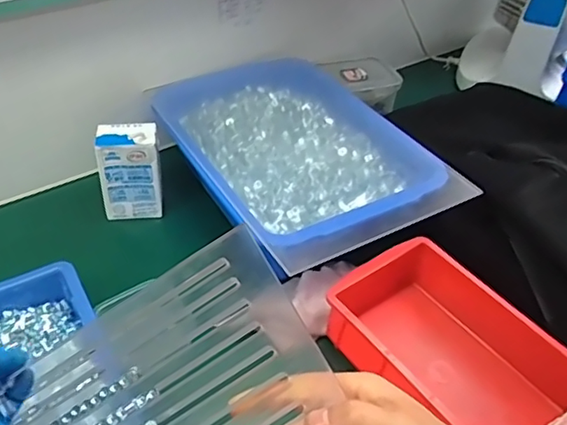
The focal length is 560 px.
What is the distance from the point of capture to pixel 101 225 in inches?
25.50

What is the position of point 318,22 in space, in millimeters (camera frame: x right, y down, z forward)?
(58, -319, 932)

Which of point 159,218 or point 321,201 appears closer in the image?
point 321,201

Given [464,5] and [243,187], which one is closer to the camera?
[243,187]

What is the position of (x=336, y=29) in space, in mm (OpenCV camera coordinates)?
(86, -303, 923)

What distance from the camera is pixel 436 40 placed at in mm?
1040

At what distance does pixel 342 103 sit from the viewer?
690 millimetres

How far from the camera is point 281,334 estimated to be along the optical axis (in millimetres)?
346

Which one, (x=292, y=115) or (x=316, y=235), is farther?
(x=292, y=115)

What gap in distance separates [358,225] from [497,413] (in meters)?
0.194

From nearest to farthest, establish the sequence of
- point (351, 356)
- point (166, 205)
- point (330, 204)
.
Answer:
point (351, 356) < point (330, 204) < point (166, 205)

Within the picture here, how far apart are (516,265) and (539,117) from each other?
0.307m

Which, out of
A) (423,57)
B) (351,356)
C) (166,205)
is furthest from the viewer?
(423,57)

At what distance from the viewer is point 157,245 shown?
655 millimetres

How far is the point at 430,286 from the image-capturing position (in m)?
0.579

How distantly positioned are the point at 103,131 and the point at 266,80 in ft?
0.767

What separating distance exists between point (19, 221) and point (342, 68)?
0.500 meters

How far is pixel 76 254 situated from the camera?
25.64 inches

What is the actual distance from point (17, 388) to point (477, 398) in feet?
1.228

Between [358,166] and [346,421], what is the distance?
382 mm

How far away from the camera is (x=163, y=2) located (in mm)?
693

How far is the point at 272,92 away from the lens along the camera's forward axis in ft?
2.396

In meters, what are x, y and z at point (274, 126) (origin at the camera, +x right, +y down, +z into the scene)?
(-0.012, -0.105, 0.679)
